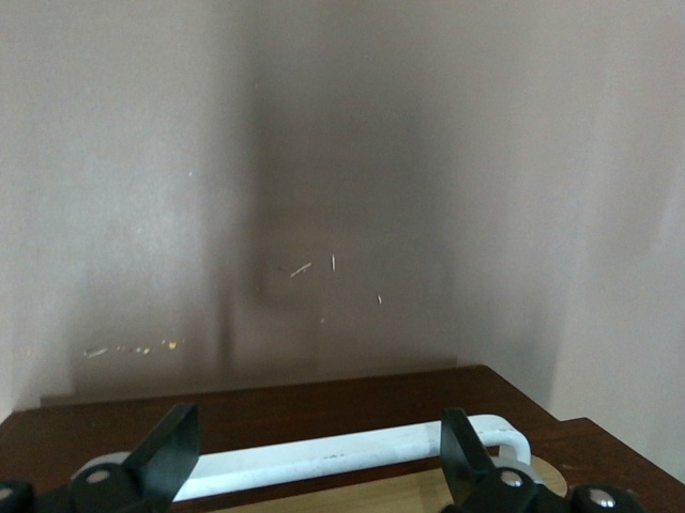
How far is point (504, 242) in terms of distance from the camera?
33.6cm

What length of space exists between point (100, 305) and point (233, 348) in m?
0.09

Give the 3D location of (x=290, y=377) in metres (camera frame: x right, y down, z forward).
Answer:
(-0.041, 0.087, 0.309)

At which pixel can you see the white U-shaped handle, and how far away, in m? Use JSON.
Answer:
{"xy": [353, 462], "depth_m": 0.180}

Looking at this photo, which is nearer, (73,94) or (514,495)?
(514,495)

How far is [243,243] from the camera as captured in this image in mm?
278

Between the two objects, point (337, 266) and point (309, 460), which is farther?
point (337, 266)

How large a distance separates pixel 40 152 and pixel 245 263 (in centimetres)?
13.3

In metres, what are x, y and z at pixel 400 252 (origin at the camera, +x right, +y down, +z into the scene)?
(0.041, -0.006, 0.312)

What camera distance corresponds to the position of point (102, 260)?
0.840 ft

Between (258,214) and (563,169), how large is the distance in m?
0.25

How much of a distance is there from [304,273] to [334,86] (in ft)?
0.42

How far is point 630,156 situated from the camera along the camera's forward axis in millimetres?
352

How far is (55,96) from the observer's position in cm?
23.2

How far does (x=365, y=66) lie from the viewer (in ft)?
0.90

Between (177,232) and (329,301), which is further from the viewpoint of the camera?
(329,301)

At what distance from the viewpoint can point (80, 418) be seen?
0.813 ft

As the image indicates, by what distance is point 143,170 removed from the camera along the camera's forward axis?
252mm
